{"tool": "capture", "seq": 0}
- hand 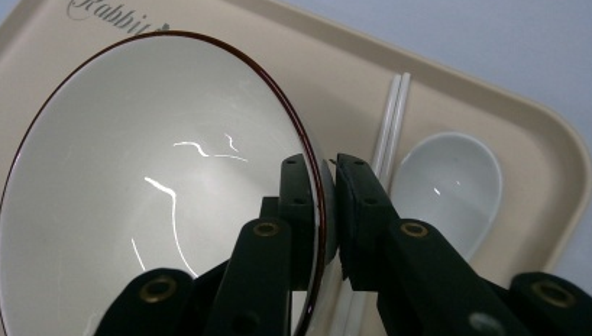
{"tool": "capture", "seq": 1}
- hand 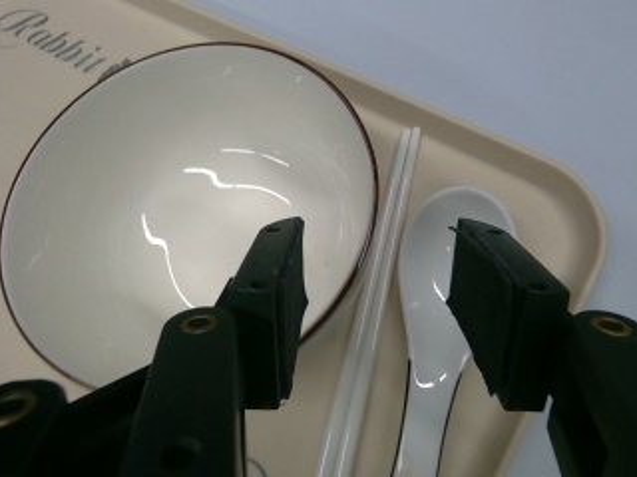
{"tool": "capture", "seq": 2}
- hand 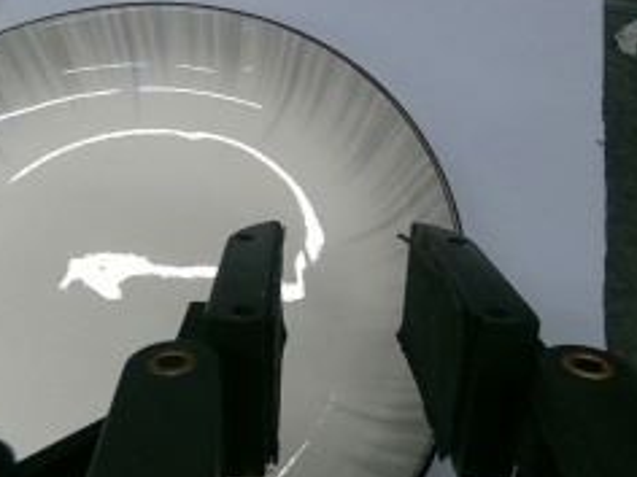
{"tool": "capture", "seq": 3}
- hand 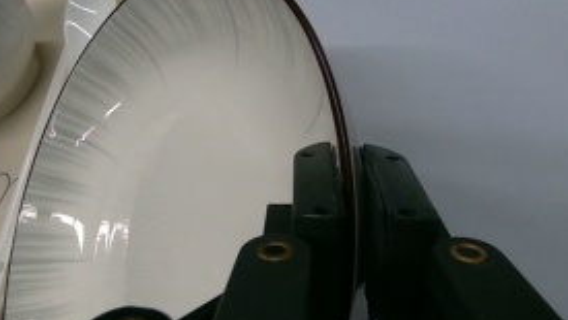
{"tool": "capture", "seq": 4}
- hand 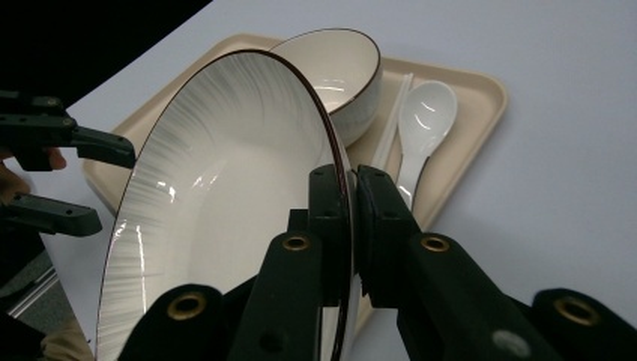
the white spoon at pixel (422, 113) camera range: 25.0 cm
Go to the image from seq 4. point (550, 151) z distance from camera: 21.7 cm
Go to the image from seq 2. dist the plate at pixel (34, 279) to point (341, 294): 9.3 cm
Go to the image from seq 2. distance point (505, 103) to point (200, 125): 10.3 cm
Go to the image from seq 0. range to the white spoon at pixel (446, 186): 14.6 cm
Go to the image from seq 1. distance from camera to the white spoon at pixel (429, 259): 17.1 cm
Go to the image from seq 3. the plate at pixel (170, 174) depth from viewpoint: 20.2 cm
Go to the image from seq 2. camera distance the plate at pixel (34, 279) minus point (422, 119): -2.9 cm
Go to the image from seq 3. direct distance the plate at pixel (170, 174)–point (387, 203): 14.0 cm
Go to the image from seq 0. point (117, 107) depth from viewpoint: 15.0 cm
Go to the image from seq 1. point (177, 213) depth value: 18.5 cm
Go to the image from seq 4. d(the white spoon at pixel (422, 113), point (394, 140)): 3.0 cm
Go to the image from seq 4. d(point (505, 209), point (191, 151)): 20.4 cm
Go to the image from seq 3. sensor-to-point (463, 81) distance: 17.1 cm
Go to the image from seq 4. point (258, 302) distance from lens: 5.5 cm
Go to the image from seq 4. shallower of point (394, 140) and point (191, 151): Point (191, 151)
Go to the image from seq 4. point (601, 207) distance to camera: 18.7 cm
